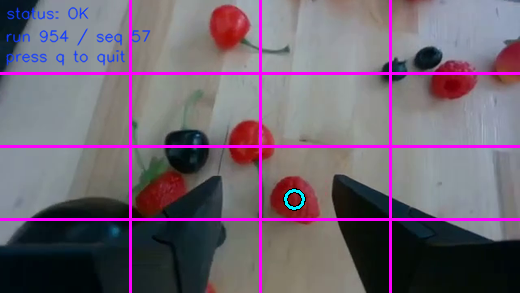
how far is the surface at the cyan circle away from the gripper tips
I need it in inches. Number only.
1.2
